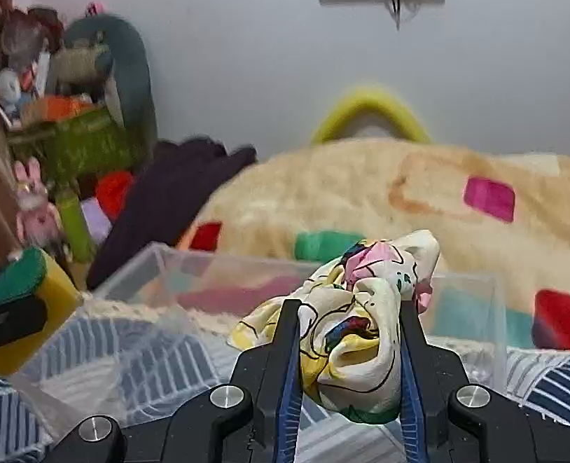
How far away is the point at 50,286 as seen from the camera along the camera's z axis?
176mm

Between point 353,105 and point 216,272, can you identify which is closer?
point 216,272

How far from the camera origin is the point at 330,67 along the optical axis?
4.602ft

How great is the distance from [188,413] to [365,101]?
4.687 feet

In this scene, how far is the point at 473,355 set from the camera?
10.43 inches

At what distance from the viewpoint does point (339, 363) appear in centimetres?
10.4

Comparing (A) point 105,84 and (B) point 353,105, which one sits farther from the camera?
(A) point 105,84

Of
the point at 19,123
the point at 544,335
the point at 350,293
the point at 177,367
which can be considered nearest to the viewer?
the point at 350,293

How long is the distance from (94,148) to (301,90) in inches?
31.74

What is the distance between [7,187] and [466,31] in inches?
71.70

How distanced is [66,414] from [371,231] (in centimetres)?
45.2

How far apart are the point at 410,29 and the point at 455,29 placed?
14.6cm

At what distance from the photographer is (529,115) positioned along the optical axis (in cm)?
122.7

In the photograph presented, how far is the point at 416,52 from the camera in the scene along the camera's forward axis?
1270 millimetres

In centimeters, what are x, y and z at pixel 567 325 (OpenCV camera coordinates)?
(31.7, 11.2, 41.0)

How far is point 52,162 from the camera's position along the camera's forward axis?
1449mm

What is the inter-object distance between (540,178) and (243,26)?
1183mm

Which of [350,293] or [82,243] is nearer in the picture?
[350,293]

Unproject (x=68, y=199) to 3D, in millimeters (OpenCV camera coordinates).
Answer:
(-536, -71, 974)

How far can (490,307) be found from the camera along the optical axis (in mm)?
233

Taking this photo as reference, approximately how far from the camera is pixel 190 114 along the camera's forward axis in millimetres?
1695

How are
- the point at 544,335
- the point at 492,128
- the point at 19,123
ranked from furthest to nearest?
the point at 19,123
the point at 492,128
the point at 544,335

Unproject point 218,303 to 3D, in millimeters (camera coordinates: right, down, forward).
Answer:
(-52, 55, 330)
